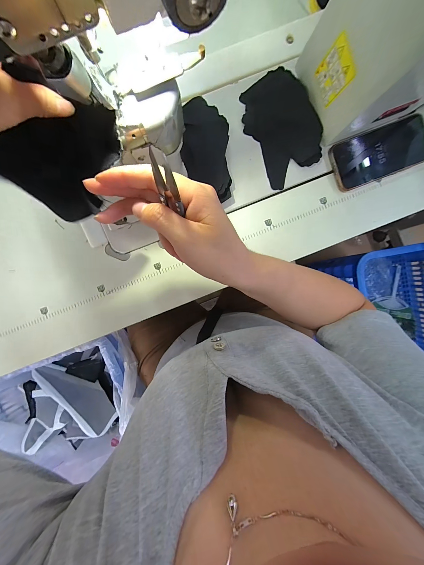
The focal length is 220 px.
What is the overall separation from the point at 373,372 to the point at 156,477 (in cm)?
21.1

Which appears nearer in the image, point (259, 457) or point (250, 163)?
point (259, 457)

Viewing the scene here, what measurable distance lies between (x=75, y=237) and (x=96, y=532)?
358mm

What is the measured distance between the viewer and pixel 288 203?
366mm

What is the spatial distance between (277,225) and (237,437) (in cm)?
30.3

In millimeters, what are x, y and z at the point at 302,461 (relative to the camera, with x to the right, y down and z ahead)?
(66, 130, 158)

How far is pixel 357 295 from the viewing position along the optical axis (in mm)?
300

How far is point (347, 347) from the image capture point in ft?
0.801

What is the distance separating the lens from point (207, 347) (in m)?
0.236

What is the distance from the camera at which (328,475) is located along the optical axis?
0.487ft

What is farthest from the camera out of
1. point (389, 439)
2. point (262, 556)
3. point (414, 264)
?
point (414, 264)

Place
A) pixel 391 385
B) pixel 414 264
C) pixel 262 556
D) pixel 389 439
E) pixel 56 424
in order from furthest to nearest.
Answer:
pixel 414 264 → pixel 56 424 → pixel 391 385 → pixel 389 439 → pixel 262 556

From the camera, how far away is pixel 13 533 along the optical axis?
0.138 m

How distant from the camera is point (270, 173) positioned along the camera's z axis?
1.183 feet

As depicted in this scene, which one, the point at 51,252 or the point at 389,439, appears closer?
the point at 389,439

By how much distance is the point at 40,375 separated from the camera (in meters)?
0.573

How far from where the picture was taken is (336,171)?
1.171ft

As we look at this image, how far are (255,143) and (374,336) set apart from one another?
322mm

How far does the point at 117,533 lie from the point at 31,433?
0.688 meters

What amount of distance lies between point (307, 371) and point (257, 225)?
9.63 inches

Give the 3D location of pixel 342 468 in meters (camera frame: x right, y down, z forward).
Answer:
(0.089, 0.127, 0.149)

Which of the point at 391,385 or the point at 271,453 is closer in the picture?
the point at 271,453

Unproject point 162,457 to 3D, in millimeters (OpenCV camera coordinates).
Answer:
(-40, 141, 177)
